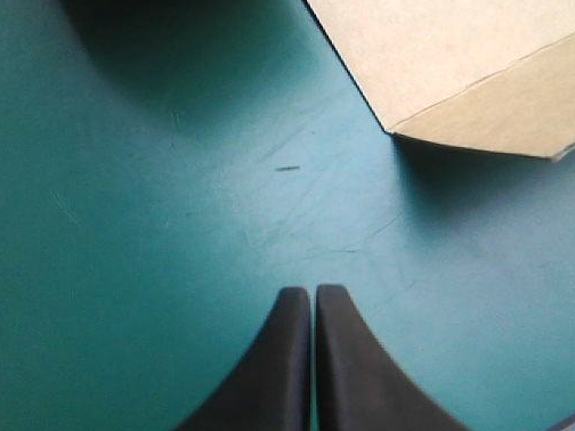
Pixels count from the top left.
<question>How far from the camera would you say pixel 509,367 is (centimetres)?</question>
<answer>21.2 cm</answer>
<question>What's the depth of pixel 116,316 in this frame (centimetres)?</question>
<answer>20.9 cm</answer>
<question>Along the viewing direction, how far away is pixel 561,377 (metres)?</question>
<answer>0.213 m</answer>
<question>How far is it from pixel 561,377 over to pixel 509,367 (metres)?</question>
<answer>0.020 m</answer>
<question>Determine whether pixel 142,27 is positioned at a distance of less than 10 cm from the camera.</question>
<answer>no</answer>
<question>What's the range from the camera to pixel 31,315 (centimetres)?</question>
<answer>20.8 cm</answer>
